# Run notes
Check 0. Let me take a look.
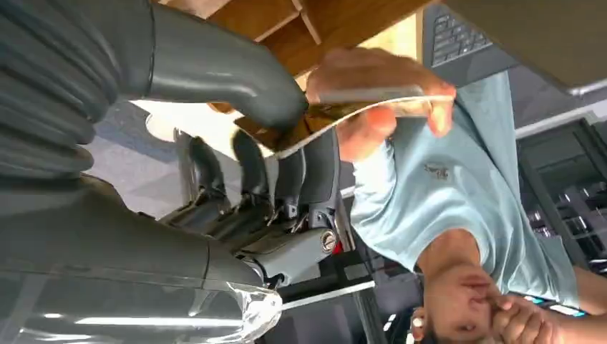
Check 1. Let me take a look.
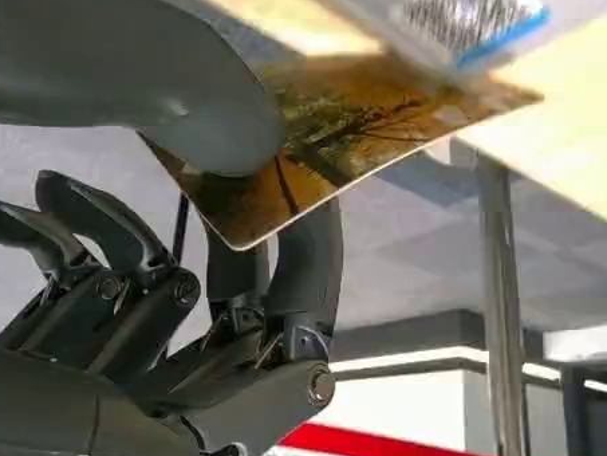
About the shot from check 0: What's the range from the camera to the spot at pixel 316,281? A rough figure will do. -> The camera sees the spot at pixel 316,281 at a depth of 100 cm.
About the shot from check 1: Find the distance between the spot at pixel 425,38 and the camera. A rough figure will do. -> The spot at pixel 425,38 has a depth from the camera of 18 cm.
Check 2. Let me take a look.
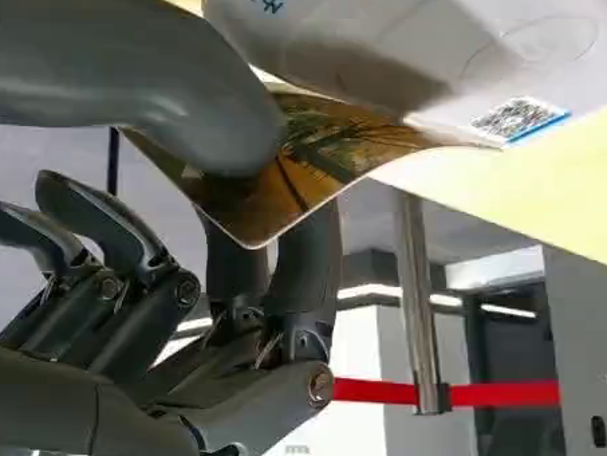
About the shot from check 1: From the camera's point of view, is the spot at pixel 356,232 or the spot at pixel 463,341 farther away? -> Seen from the camera, of the spot at pixel 463,341 and the spot at pixel 356,232 the further one is the spot at pixel 463,341.
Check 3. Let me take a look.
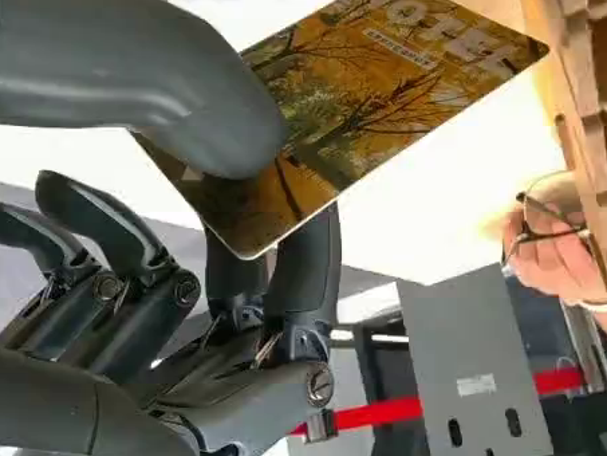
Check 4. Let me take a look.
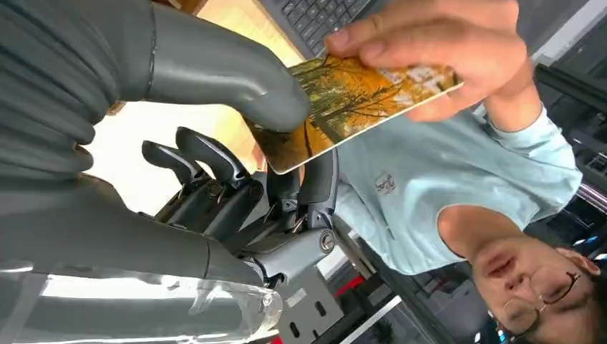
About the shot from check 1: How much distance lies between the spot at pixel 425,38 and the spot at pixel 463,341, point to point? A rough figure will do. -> The straight-line distance between the spot at pixel 425,38 and the spot at pixel 463,341 is 310 cm.
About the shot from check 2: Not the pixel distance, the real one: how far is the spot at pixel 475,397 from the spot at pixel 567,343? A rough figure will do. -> The distance of the spot at pixel 475,397 from the spot at pixel 567,343 is about 40 cm.
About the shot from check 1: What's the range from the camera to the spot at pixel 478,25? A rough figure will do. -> Along the camera's viewing axis, the spot at pixel 478,25 is 18 cm out.
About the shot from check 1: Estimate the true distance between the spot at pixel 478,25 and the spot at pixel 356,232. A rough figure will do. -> In the real scene, the spot at pixel 478,25 and the spot at pixel 356,232 are separated by 209 cm, point to point.
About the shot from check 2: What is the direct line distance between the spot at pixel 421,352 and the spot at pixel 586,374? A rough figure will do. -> The distance from the spot at pixel 421,352 to the spot at pixel 586,374 is 47 cm.
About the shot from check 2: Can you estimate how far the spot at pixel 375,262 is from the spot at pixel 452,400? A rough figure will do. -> The real-world distance between the spot at pixel 452,400 and the spot at pixel 375,262 is approximately 201 cm.
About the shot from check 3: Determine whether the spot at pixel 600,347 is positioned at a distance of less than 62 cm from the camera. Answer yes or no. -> no
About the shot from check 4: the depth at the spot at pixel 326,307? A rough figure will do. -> The depth of the spot at pixel 326,307 is 94 cm.
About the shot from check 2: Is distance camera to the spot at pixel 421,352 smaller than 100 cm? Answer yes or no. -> no
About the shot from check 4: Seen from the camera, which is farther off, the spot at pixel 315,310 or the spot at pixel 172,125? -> Looking at the spot at pixel 315,310 and the spot at pixel 172,125, the one further back is the spot at pixel 315,310.
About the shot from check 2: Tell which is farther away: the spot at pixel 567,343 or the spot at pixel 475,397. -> Of the spot at pixel 567,343 and the spot at pixel 475,397, the more remote from the camera is the spot at pixel 475,397.
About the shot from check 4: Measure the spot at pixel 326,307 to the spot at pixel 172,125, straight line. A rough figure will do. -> The spot at pixel 326,307 and the spot at pixel 172,125 are 73 cm apart.
